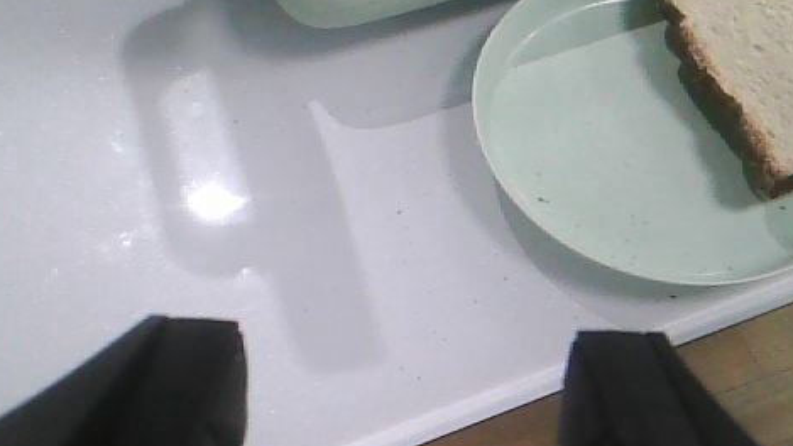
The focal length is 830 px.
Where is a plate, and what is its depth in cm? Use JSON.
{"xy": [596, 144], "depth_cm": 39.9}
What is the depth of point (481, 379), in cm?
34.7
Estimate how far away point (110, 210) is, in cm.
39.4
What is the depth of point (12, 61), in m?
0.441
